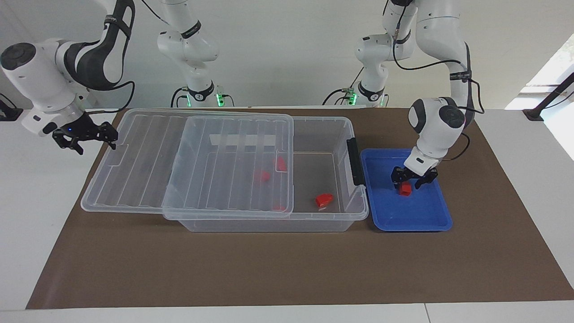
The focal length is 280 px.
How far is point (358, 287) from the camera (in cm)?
81.4
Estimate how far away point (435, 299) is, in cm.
79.8
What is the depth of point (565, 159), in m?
1.128
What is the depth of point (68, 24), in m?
1.512
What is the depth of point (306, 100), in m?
2.049
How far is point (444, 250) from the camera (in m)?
0.883
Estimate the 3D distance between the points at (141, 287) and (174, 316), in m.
0.134
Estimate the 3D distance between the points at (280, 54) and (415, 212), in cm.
125.2
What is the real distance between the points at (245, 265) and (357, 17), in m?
1.434
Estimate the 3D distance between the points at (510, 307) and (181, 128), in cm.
114.3
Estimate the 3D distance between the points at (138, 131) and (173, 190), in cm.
26.8
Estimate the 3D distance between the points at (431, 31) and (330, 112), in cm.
54.6
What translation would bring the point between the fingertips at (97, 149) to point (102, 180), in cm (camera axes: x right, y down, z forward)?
4.6, 9.2, -4.9
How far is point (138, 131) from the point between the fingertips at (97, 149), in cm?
12.6
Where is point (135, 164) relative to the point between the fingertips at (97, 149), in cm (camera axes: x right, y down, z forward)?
12.1, 4.7, -1.1
